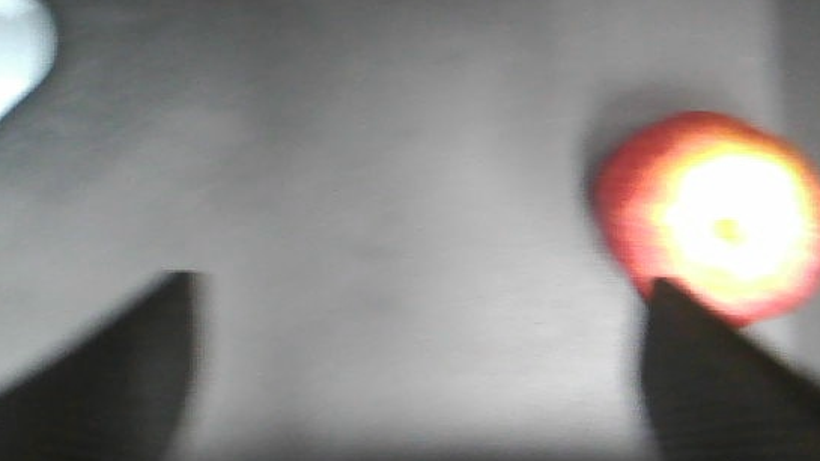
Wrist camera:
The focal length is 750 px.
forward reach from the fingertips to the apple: 12.6 centimetres.
